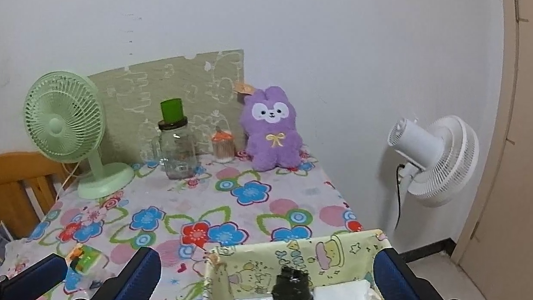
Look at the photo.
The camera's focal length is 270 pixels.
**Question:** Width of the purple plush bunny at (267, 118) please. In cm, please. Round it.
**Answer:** 12 centimeters

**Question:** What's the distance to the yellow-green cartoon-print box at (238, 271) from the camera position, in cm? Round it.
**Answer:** 28 centimeters

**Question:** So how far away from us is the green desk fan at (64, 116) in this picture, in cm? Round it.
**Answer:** 42 centimeters

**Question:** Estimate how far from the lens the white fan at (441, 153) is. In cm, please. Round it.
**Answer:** 63 centimeters

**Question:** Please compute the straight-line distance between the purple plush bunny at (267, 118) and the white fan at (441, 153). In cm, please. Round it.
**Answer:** 50 centimeters

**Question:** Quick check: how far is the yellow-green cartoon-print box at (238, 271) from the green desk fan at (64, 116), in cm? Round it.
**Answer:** 47 centimeters

